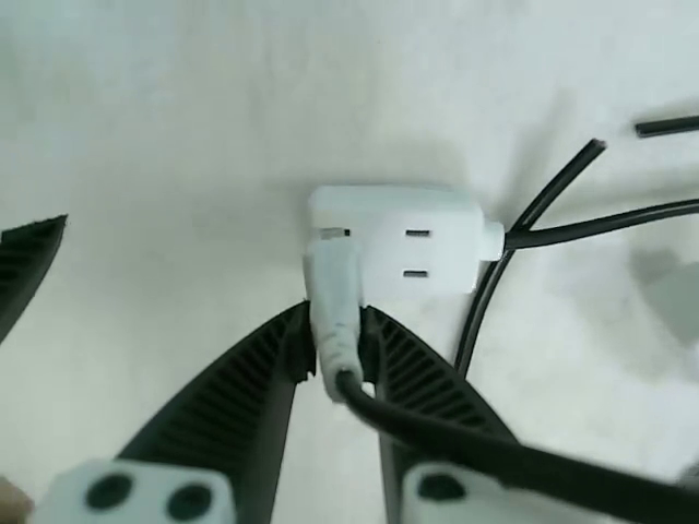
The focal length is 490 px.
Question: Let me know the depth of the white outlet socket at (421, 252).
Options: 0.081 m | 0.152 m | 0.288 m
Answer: 0.152 m

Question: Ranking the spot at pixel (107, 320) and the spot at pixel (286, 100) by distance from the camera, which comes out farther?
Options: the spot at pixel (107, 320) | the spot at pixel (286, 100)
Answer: the spot at pixel (107, 320)

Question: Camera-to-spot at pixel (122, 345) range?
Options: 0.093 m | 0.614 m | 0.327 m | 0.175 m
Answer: 0.175 m

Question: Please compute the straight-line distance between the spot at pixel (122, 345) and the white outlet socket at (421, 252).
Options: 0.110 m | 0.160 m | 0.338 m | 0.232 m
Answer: 0.110 m

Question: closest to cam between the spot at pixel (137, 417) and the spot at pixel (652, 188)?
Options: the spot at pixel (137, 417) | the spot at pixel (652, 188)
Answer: the spot at pixel (652, 188)

